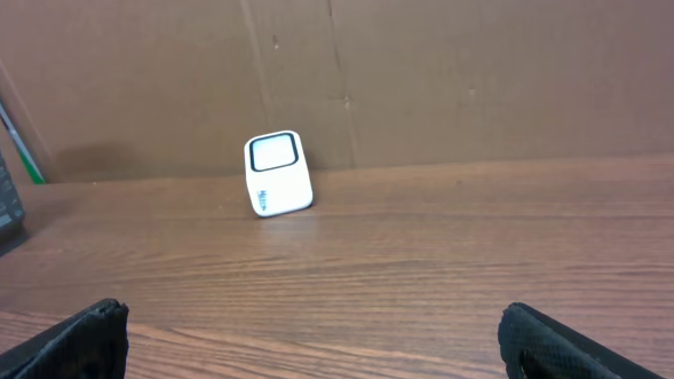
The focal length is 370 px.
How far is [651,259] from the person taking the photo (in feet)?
1.157

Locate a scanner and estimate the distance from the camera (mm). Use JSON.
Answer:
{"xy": [277, 171], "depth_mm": 532}

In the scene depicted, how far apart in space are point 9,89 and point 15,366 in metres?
1.045

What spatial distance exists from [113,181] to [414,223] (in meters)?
0.690

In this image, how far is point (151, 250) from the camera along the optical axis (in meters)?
0.511

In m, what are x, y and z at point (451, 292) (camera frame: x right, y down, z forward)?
(0.107, 0.097, 0.353)

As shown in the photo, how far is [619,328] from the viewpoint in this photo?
29.4 cm

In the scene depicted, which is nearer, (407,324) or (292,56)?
(407,324)

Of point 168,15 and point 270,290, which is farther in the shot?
point 168,15

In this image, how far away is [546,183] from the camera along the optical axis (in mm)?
502

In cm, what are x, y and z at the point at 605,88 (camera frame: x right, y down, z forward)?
(35.9, -13.5, 50.4)

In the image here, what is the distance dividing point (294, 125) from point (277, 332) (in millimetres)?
395

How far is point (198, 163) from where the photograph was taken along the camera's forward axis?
0.748 m

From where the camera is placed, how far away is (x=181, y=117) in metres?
0.706

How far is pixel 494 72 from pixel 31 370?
57.7 centimetres

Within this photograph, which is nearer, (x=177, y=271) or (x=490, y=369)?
(x=490, y=369)

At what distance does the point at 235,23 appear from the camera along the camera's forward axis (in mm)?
593

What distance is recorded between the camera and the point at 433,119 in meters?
0.583

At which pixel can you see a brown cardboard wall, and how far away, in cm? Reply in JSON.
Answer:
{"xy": [419, 58], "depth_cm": 54.7}
